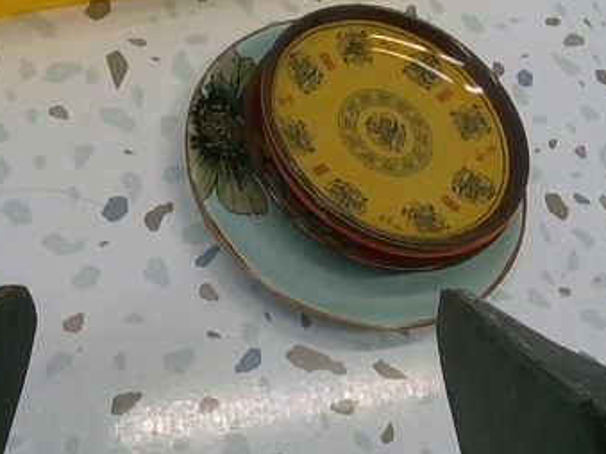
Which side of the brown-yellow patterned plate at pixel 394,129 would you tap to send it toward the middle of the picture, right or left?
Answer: Right.
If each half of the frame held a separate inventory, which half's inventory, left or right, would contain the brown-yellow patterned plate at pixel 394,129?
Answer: Right.
